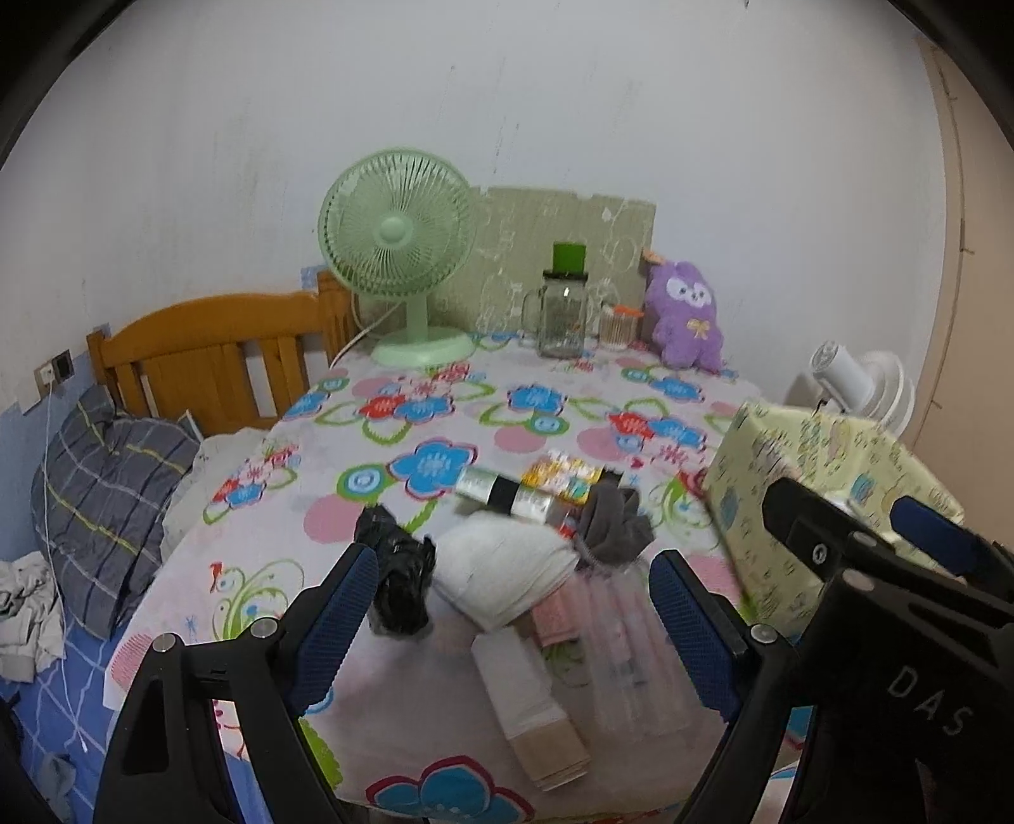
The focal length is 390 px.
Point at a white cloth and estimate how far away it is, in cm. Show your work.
Location: (498, 565)
Opposite edges: (448, 599), (547, 526)
Apparent size = sqrt((547 - 448)^2 + (599 - 526)^2) = 123 px
Actual size: about 7.5 cm
Depth = focal length * actual size / apparent size = 390 * 7.5 / 123 = 23.8 cm
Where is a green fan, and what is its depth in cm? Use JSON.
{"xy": [396, 227], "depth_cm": 42.0}
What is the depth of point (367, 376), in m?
0.545
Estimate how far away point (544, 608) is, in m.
0.221
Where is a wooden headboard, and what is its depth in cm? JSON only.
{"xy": [188, 347], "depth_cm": 66.6}
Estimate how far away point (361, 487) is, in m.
0.328
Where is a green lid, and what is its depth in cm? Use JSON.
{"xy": [568, 255], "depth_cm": 54.5}
